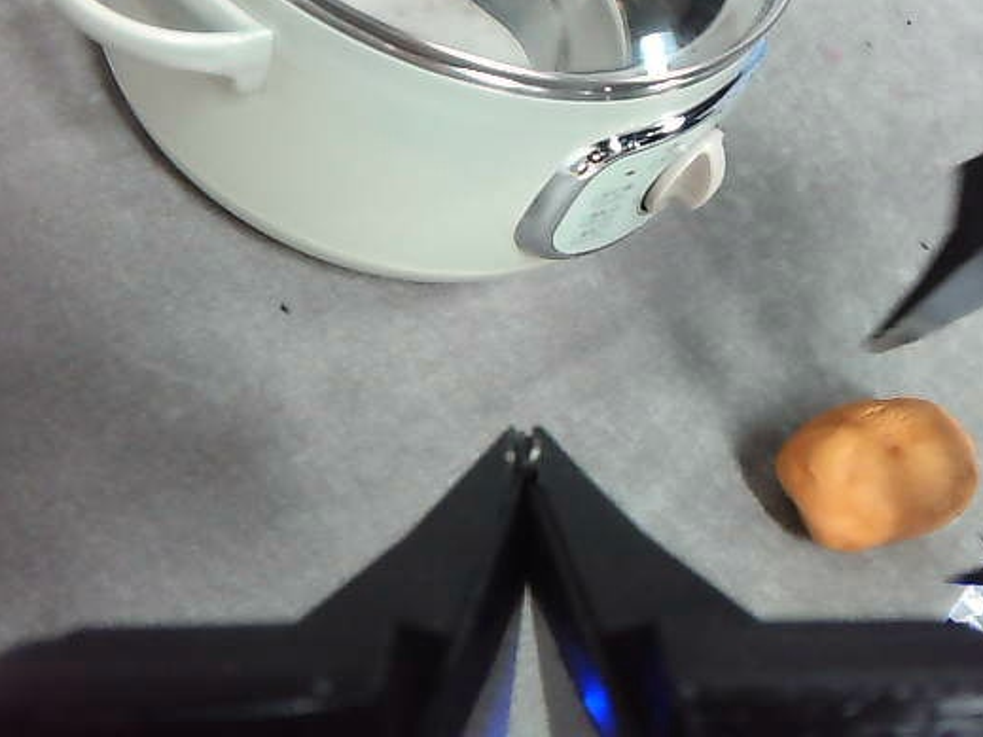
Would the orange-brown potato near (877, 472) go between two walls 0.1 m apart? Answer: Yes.
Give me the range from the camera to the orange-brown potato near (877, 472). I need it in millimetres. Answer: About 345 mm.
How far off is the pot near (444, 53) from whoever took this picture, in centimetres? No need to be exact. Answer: I'd say 24 cm.
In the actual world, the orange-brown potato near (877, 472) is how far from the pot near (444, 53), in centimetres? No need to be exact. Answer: I get 24 cm.
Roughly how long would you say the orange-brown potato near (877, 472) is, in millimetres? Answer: I'd guess 80 mm.
